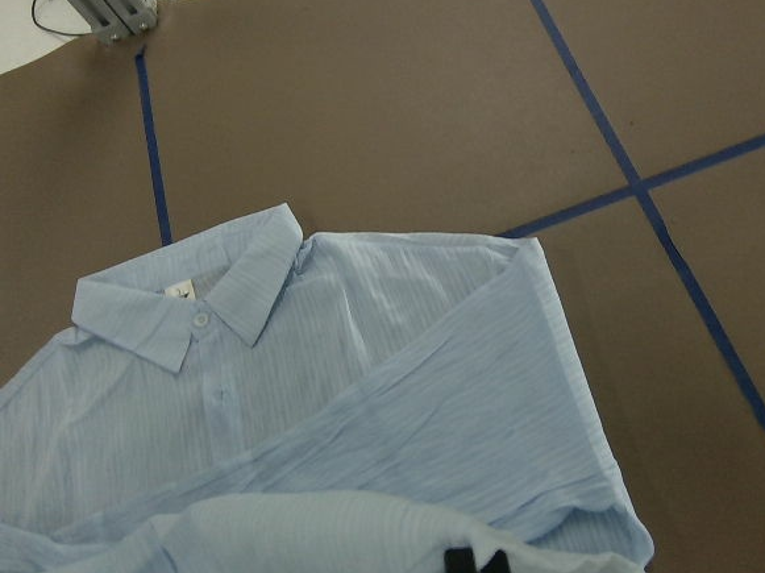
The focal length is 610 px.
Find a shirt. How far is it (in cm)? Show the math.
Position in the image: (399, 364)
Opposite edges: (16, 375), (586, 386)
Size in the image = sqrt((586 - 16)**2 + (386 - 375)**2) = 570 px
Physical size ~ 47.2 cm
Distance = focal length * physical size / size in the image = 610 * 47.2 / 570 = 50.5 cm
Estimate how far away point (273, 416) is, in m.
0.47
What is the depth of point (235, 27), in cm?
64.0
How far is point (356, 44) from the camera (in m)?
0.60
